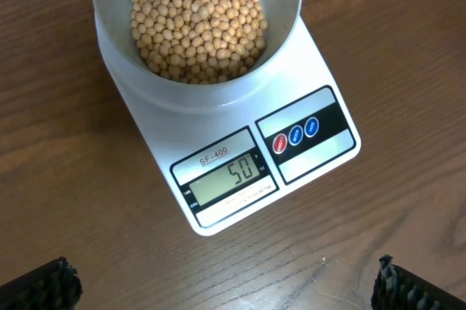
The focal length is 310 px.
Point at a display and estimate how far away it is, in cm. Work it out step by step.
Position in the image: (237, 172)
Edges: (193, 194), (255, 164)
Span in the image = √((255 - 193)² + (194 - 164)²) = 69 px
Real span ≈ 5.2 cm
Distance = focal length × real span / span in the image = 310 × 5.2 / 69 = 23.4 cm
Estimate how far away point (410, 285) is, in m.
0.081
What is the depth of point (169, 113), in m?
0.230
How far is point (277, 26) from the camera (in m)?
0.202
